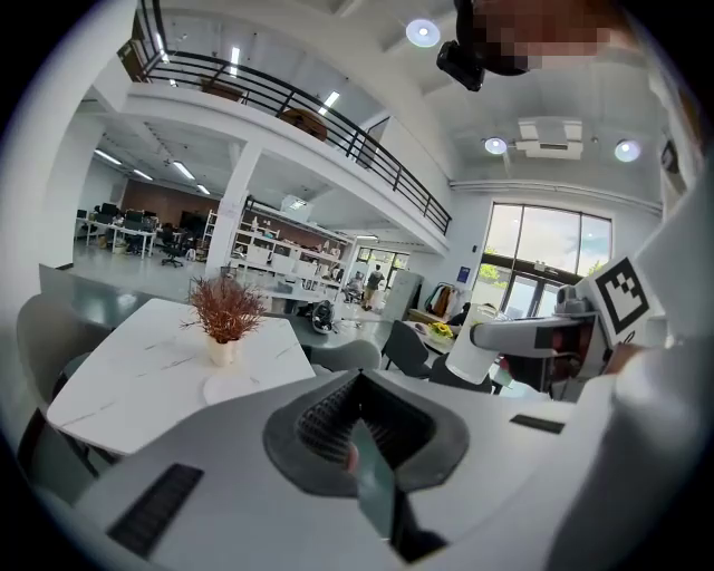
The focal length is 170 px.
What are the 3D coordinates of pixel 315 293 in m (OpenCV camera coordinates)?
(-0.834, 0.143, 3.329)

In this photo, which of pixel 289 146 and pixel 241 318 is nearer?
pixel 241 318

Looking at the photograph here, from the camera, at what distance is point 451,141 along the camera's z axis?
12.103 ft

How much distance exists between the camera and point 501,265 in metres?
3.69

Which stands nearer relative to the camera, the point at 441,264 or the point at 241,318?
the point at 241,318

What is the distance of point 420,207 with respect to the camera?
3.98m

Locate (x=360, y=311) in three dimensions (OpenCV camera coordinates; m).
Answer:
(0.140, 0.820, 5.472)

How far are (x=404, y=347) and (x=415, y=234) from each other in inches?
127.75

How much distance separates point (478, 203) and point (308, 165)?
16.193ft

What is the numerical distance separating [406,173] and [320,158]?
7.220 ft

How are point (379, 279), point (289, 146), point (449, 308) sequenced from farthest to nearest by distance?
point (379, 279)
point (449, 308)
point (289, 146)

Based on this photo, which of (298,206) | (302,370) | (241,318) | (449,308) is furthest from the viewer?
(449,308)

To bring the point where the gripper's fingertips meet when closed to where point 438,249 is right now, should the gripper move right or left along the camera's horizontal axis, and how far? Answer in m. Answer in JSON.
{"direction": "right", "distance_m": 2.403}

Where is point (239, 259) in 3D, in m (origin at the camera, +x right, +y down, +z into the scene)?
(-1.739, -0.409, 2.192)

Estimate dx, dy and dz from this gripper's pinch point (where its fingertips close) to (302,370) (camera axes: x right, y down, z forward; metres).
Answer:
(-0.189, 0.231, 0.411)

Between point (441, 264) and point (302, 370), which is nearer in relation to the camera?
point (302, 370)

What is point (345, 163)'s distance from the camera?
2.37 meters

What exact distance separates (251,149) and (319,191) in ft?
6.74

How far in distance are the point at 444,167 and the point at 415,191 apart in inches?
65.06

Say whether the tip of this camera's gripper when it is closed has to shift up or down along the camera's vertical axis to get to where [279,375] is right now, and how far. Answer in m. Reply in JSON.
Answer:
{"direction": "down", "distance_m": 0.219}

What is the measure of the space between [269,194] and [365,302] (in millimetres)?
4906

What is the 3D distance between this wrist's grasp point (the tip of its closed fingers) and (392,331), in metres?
1.47

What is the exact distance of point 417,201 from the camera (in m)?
3.95

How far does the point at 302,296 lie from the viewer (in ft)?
9.87

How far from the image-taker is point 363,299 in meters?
6.44

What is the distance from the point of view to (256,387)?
0.37 m

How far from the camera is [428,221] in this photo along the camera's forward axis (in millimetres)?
4325
